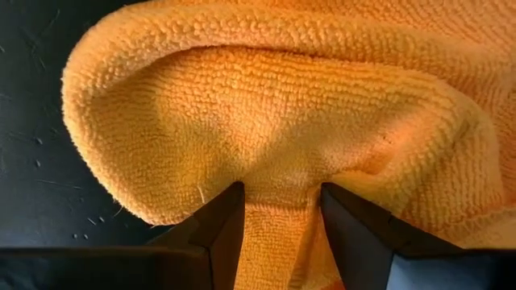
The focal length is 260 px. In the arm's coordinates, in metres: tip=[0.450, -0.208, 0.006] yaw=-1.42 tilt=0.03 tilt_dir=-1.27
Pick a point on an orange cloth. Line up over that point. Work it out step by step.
Orange cloth: pixel (277, 153)
Going straight down, the gripper lands at: (284, 193)
Offset right in the image: about -0.004 m
Offset up in the image: about 0.021 m
Image right, in the arm's axes = (cos(yaw), sin(yaw)) = (cos(-1.42), sin(-1.42)) = (0.150, -0.989)
Image up, in the arm's axes = (-sin(yaw), cos(yaw)) = (0.989, 0.150)
Move = offset right * image right + offset up * image up = -0.004 * (0.150, -0.989) + 0.021 * (0.989, 0.150) = (0.020, 0.007) m
New position = tip + move = (0.450, -0.208) + (0.020, 0.007) = (0.470, -0.201) m
Length of the move = sqrt(0.020^2 + 0.007^2) = 0.021 m
Lined up before the move (within 0.02 m)? 0.021 >= 0.02, so no
